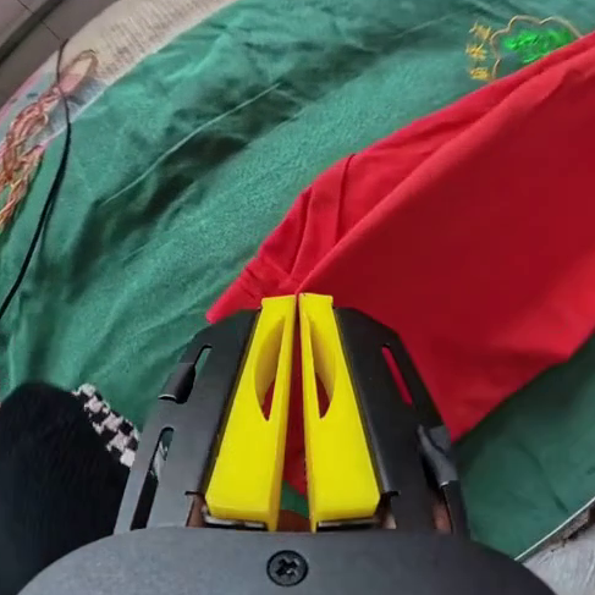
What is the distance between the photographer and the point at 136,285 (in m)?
0.468

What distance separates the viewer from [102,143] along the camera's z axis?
47.2cm

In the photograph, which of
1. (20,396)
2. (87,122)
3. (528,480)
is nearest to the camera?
(20,396)

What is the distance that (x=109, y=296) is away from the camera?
47.5 centimetres

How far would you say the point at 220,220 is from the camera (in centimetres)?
45.7

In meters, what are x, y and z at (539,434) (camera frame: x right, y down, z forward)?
(0.321, 0.179, 0.366)

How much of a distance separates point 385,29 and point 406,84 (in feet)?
0.364

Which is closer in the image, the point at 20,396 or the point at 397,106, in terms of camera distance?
the point at 20,396

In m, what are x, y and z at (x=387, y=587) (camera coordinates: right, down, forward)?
(0.015, 0.047, 0.043)

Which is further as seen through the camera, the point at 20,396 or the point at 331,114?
the point at 331,114

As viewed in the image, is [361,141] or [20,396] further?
[361,141]

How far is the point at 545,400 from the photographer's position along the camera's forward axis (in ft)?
1.208

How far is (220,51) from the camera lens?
1.492 feet

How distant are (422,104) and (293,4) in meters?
0.279

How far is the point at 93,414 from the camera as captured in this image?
1.221 ft

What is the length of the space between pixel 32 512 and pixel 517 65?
0.790 meters

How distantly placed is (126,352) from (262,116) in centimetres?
39.4

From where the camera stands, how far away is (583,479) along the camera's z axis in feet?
1.138

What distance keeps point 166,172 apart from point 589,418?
69.9 centimetres

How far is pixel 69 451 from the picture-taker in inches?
8.42

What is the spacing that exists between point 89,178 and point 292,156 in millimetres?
322

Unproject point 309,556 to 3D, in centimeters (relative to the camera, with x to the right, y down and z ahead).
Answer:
(0.2, 4.3, 4.8)

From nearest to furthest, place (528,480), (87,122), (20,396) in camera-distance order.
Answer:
1. (20,396)
2. (528,480)
3. (87,122)
